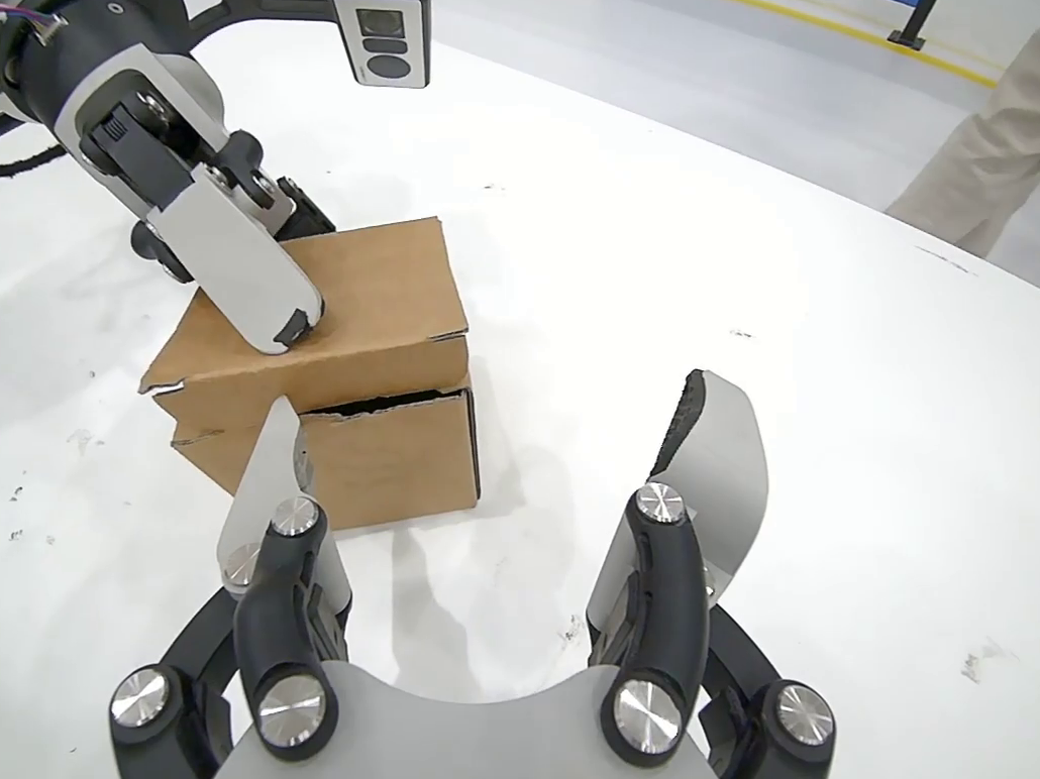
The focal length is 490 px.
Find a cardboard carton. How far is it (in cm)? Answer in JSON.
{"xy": [377, 383], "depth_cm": 13.1}
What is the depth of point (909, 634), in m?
0.164
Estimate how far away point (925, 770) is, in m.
0.141
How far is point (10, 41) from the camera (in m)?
0.145
